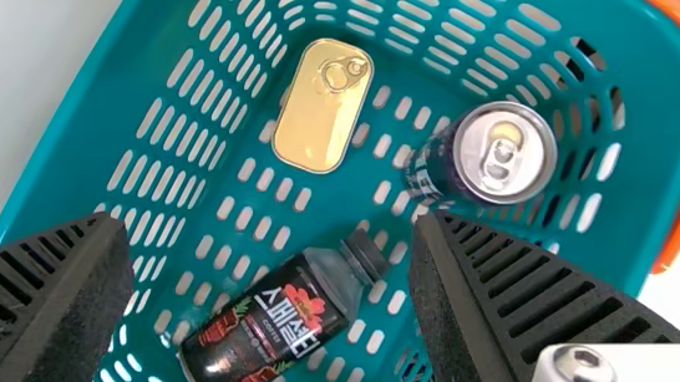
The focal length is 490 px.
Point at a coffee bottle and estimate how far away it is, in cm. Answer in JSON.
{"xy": [270, 326], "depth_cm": 33.7}
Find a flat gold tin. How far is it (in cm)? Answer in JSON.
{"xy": [324, 105], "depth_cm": 36.6}
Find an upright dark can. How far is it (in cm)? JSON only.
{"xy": [502, 154], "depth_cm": 25.7}
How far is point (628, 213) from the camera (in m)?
0.22
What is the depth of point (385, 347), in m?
0.40
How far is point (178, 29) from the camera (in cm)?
25.6
